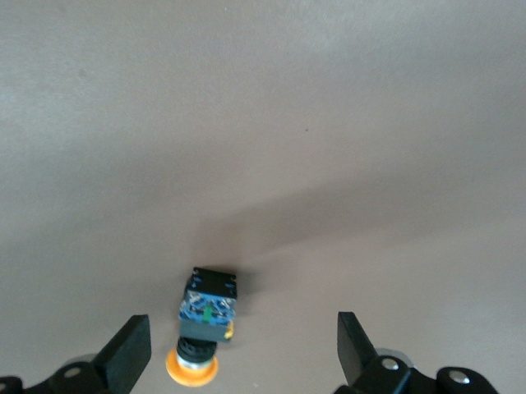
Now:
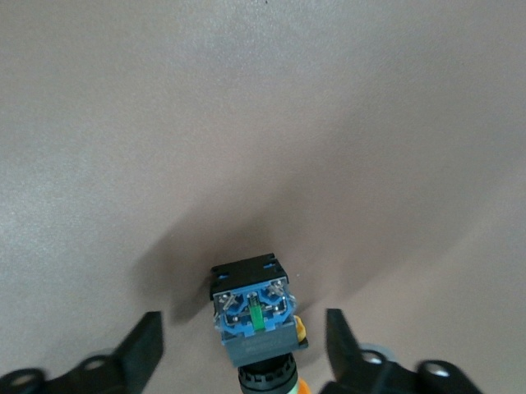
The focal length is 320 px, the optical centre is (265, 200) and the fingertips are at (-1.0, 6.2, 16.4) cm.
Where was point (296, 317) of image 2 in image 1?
[230, 321]
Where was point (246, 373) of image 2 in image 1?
[185, 341]
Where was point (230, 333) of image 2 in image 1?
[187, 315]
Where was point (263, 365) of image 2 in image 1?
[197, 341]
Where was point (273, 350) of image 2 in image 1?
[207, 336]
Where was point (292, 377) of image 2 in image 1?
[211, 355]
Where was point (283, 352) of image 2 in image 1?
[212, 340]
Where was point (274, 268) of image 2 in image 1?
[231, 289]
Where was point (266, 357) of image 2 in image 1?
[201, 338]
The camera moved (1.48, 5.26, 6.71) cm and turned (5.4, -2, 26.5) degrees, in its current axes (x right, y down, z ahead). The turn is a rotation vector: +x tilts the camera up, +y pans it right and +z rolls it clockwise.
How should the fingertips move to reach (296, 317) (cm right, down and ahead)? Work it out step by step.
Same point in image 1: (230, 321)
Lens distortion: small
With the camera's turn undone = (230, 321) rotated by (-5.4, 2, -26.5) degrees = (307, 356)
Shift in y = 356 - 317 = 39 px
Pixels from centre = 356 - 200 = 156 px
Depth = (focal length * move down - pixels from centre * move ahead) / shift = (320 * 5.26 - 156 * 6.71) / 39 = (1683.2 - 1046.76) / 39 = 636.44 / 39 = 16.3 cm
Right of the camera = (x - centre x) * depth / focal length = (296 - 265) * 16.3 / 320 = 1.6 cm
Down from the camera = (y - centre y) * depth / focal length = (317 - 200) * 16.3 / 320 = 6.0 cm
Offset = (right, down, depth) - fingertips = (1.6, 6.0, 16.3) - (-1.0, 6.2, 16.4) = (2.6, -0.2, -0.1) cm
Would the fingertips close on that exact spot? maybe
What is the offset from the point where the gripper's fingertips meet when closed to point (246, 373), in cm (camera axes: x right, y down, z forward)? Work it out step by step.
Same point in image 1: (185, 341)
Lens distortion: small
With the camera's turn undone = (185, 341) rotated by (-5.4, 2, -26.5) degrees = (274, 397)
Shift in x = 274 - 246 = 28 px
Pixels from centre = 274 - 265 = 9 px
Depth = (focal length * move right - pixels from centre * move ahead) / shift = (320 * 1.48 - 9 * 6.71) / 28 = (473.6 - 60.39) / 28 = 413.21 / 28 = 14.8 cm
Right of the camera = (x - centre x) * depth / focal length = (246 - 265) * 14.8 / 320 = -0.9 cm
Down from the camera = (y - centre y) * depth / focal length = (373 - 200) * 14.8 / 320 = 8.0 cm
Offset = (right, down, depth) - fingertips = (-0.9, 8.0, 14.8) - (-1.0, 6.2, 16.4) = (0.1, 1.8, -1.6) cm
Would the fingertips close on that exact spot? maybe
